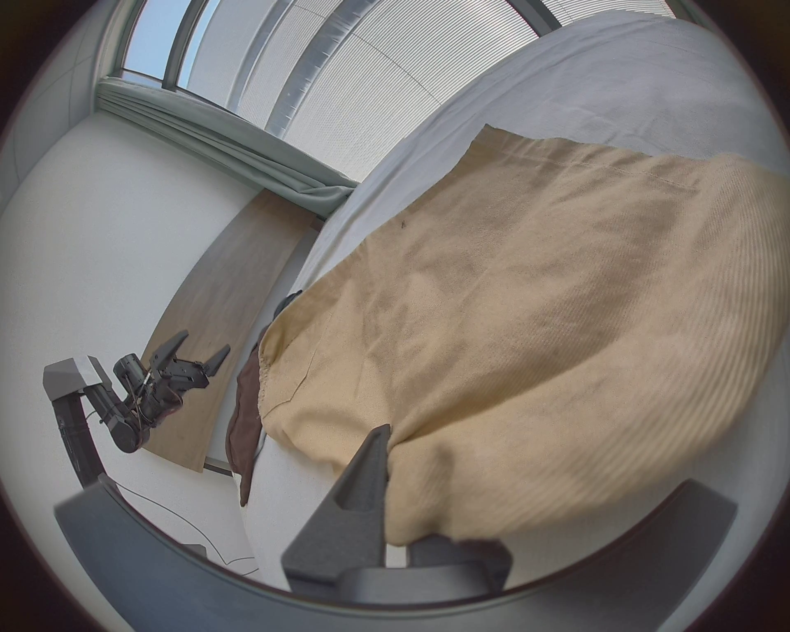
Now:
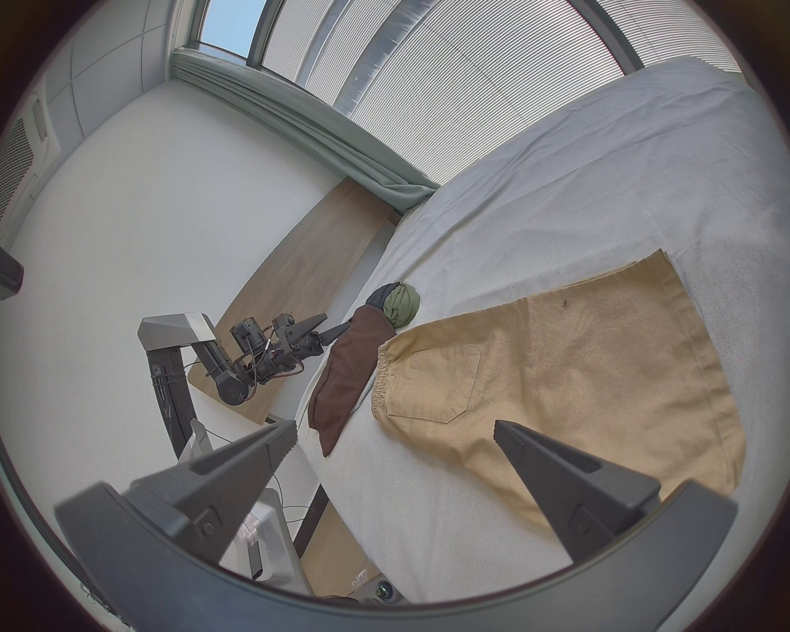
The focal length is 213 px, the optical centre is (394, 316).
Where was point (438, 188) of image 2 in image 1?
[357, 185]
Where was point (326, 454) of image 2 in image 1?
[243, 503]
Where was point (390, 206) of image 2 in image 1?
[311, 212]
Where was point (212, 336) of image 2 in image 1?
[99, 379]
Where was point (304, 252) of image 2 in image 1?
[219, 274]
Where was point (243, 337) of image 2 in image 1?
[123, 376]
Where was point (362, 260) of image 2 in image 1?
[284, 274]
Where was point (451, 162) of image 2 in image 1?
[368, 156]
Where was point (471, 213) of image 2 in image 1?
[371, 196]
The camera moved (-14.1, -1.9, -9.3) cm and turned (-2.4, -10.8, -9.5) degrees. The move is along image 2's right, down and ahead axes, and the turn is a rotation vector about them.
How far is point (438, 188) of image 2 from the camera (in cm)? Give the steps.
In image 1: (357, 185)
Lens distortion: too large to triangulate
Estimated depth ≈ 114.7 cm
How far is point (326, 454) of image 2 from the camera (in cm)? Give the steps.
In image 1: (243, 503)
Lens distortion: too large to triangulate
Estimated depth ≈ 46.3 cm
